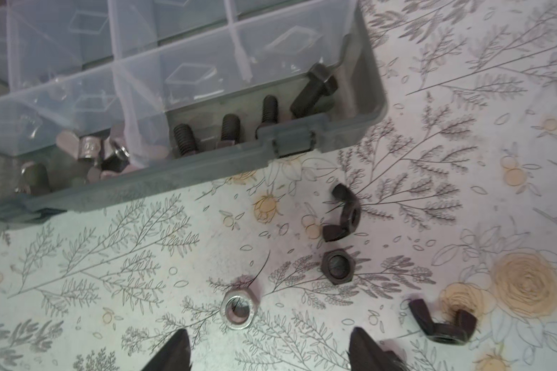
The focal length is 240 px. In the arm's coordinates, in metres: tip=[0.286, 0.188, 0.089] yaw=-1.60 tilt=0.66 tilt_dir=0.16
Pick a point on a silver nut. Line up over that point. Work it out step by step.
Silver nut: pixel (239, 304)
Where the gripper would land: (283, 303)
Offset right in the image ~ -0.032 m
Offset up in the image ~ -0.001 m
Image right, in the arm's axes = (cos(yaw), sin(yaw)) = (cos(-1.60), sin(-1.60)) = (-0.029, -1.000)
Image up, in the arm's axes = (-sin(yaw), cos(yaw)) = (1.000, -0.029)
Move = offset right * image right + offset up * image up = -0.032 * (-0.029, -1.000) + (-0.001) * (1.000, -0.029) = (0.000, 0.032) m
Target = tip + move = (0.286, 0.188) + (0.000, 0.032) = (0.286, 0.220) m
Length of the move = sqrt(0.000**2 + 0.032**2) = 0.032 m
Lined up already (within 0.02 m)? 0.032 >= 0.02, so no
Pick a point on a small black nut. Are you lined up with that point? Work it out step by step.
Small black nut: pixel (339, 263)
Where the gripper would land: (283, 303)
Offset right in the image ~ 0.038 m
Offset up in the image ~ 0.027 m
Image right, in the arm's axes = (cos(yaw), sin(yaw)) = (cos(-1.60), sin(-1.60)) = (-0.029, -1.000)
Image up, in the arm's axes = (-sin(yaw), cos(yaw)) = (1.000, -0.029)
Move = offset right * image right + offset up * image up = 0.038 * (-0.029, -1.000) + 0.027 * (1.000, -0.029) = (0.026, -0.039) m
Target = tip + move = (0.286, 0.188) + (0.026, -0.039) = (0.312, 0.149) m
Length of the move = sqrt(0.026**2 + (-0.039)**2) = 0.047 m
Lined up (within 0.02 m)? 0.047 >= 0.02, so no
